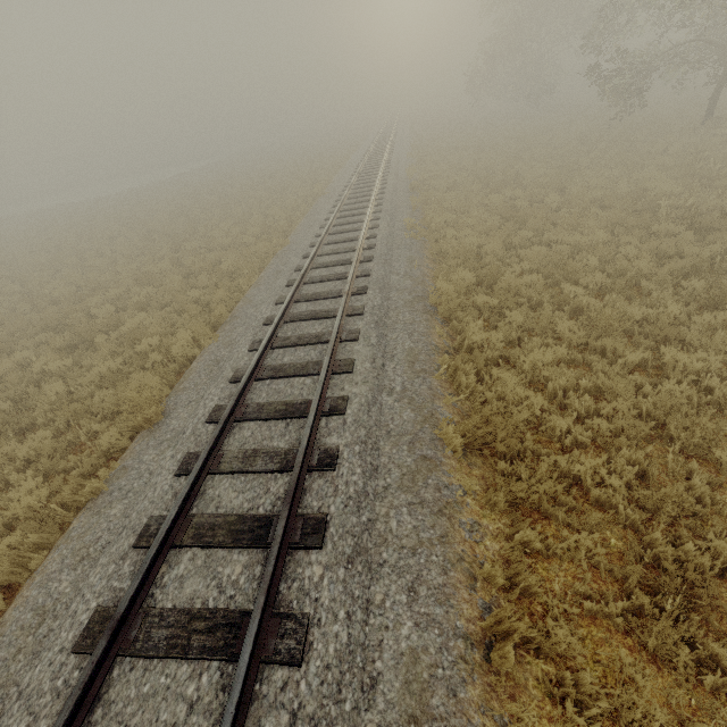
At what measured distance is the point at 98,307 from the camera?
13156mm

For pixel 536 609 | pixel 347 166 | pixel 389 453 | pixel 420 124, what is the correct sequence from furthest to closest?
pixel 420 124 → pixel 347 166 → pixel 389 453 → pixel 536 609

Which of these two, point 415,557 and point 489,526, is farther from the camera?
point 489,526

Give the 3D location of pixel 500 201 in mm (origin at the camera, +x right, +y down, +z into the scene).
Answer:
(5384, -6367, 14297)

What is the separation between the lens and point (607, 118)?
938 inches

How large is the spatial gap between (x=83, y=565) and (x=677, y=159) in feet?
74.7

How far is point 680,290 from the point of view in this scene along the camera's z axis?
7.80m

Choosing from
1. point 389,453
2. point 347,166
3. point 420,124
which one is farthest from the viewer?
point 420,124

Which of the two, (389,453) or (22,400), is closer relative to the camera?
(389,453)

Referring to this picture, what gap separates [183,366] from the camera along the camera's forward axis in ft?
30.1

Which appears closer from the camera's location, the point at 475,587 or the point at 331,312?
the point at 475,587

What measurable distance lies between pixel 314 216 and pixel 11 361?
12478mm

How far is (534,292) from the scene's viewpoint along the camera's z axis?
28.8 feet

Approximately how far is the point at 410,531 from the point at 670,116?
97.7 ft

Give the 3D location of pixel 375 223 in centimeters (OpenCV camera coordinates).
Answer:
(47, -547, 1417)

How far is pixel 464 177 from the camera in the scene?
59.5ft

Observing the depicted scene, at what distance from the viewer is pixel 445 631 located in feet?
11.6

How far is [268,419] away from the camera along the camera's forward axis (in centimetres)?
611

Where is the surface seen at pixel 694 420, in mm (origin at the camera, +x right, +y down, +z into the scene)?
(4640, 804, 5094)

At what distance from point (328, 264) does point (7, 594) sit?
9749 mm
